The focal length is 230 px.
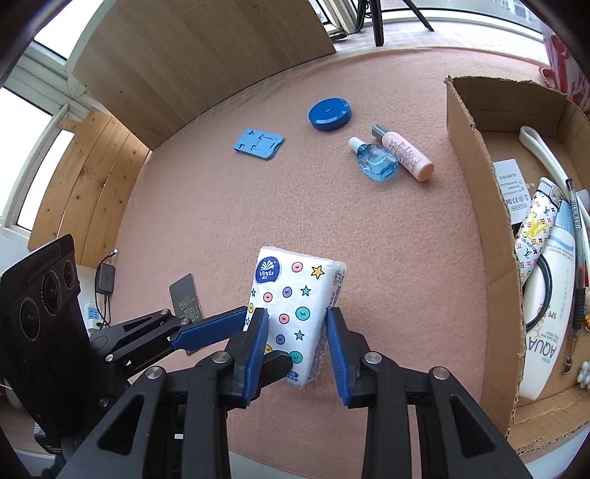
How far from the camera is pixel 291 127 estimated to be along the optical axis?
0.25m

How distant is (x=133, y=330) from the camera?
0.400 ft

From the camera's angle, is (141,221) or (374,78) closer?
(374,78)

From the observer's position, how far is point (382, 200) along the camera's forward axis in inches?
7.02

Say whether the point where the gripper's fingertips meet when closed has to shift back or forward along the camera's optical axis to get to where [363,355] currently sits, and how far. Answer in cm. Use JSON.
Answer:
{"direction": "back", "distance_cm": 4.9}

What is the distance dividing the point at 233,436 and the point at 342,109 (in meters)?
0.37

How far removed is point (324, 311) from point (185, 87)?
1.724 ft

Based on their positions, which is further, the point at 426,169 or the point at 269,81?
the point at 269,81

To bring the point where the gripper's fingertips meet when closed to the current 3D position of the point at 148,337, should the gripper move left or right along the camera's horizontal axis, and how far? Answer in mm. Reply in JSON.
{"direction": "left", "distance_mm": 95}

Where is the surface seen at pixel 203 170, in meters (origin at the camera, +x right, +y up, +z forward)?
(-0.147, 0.136, 0.321)

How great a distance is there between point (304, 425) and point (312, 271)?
14.1 cm

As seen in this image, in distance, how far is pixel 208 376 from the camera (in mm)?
65

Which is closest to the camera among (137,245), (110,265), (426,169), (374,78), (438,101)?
(426,169)

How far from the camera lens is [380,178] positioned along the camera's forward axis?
0.18m

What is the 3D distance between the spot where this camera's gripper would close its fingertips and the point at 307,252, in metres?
0.08

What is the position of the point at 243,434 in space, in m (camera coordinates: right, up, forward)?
(-0.053, -0.180, 0.174)

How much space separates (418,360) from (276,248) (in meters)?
0.13

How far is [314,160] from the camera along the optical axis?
0.728 feet

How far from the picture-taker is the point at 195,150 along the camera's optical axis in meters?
0.36

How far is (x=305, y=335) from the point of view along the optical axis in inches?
4.41

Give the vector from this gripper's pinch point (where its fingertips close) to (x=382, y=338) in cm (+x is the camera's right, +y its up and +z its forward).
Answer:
(6.1, -2.3, 2.1)

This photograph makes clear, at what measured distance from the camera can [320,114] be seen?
0.727 ft

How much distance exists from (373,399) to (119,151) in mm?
757

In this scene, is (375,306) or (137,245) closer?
(375,306)

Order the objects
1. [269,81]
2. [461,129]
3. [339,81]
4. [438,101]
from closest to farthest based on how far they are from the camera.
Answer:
[461,129], [438,101], [339,81], [269,81]

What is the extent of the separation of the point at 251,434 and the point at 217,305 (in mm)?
143

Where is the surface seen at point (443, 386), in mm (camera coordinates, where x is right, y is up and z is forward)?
(51, -45, 57)
